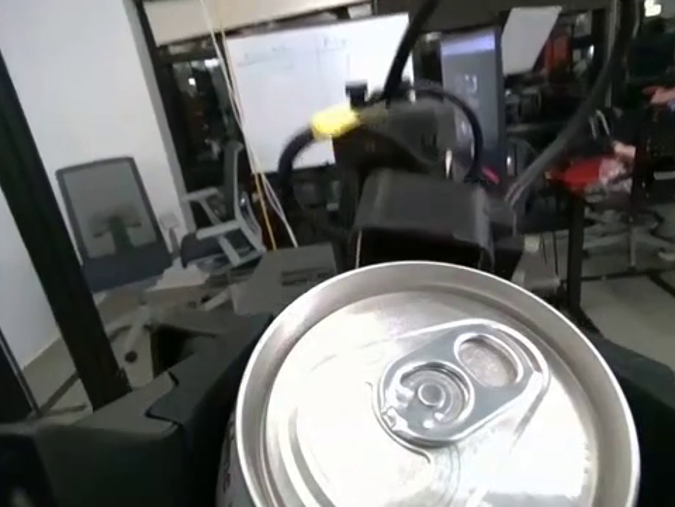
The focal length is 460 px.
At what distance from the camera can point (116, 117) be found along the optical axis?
3.17 metres

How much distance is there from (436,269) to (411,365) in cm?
2.3

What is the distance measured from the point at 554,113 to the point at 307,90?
1.84m

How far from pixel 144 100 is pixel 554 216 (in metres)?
3.09

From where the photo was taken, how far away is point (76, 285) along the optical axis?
54.3cm

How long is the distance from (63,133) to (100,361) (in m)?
3.10

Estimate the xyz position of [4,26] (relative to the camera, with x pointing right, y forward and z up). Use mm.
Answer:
(-1972, 2844, 1352)

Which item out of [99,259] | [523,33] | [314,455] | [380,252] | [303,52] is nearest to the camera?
[314,455]

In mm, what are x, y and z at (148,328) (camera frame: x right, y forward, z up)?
(-1251, 3131, -501)

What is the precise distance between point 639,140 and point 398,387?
89.15 inches

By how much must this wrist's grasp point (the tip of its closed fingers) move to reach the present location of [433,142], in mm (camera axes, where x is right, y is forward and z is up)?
(27, 106, 71)

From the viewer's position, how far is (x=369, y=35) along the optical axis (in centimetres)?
284.9

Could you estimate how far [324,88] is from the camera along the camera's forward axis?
2976mm

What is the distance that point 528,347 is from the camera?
3.49 inches

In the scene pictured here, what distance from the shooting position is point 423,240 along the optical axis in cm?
14.9

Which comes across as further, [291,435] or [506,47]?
[506,47]

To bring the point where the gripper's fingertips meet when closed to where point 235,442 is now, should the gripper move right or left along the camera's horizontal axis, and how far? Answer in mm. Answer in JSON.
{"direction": "left", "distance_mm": 36}

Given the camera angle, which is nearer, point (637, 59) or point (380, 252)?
point (380, 252)

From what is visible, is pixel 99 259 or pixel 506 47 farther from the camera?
pixel 99 259

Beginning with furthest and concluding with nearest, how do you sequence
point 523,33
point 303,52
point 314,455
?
point 303,52 → point 523,33 → point 314,455

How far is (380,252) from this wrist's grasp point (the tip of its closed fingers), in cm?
5.1

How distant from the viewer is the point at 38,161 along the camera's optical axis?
49.6 centimetres

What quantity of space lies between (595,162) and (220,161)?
254.5cm

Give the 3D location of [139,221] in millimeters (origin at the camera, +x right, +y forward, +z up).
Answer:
(-1313, 3147, 212)

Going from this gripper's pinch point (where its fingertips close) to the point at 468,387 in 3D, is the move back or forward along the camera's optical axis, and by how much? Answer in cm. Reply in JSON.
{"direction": "back", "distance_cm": 2.4}

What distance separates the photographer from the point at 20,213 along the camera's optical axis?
1.633 feet

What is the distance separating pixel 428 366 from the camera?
89mm
